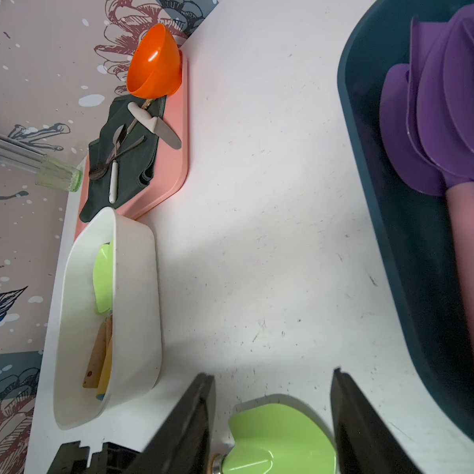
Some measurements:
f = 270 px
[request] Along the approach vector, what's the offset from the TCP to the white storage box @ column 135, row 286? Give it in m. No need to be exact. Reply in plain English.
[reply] Moving straight along its axis, the tool tip reaches the level of the white storage box @ column 135, row 286 after 0.20 metres.
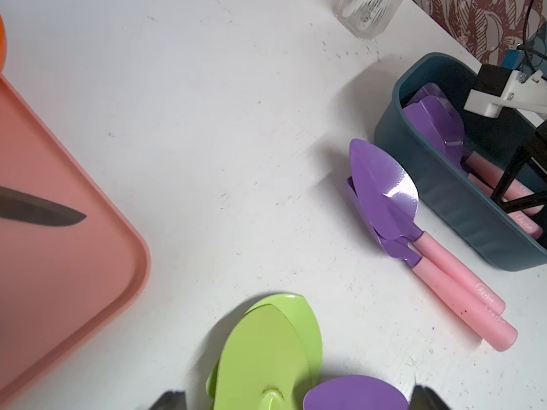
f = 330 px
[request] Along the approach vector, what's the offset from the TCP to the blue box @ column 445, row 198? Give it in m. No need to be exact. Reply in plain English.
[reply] Moving straight along its axis, the tool tip reaches the level of the blue box @ column 445, row 198 after 0.25 metres.
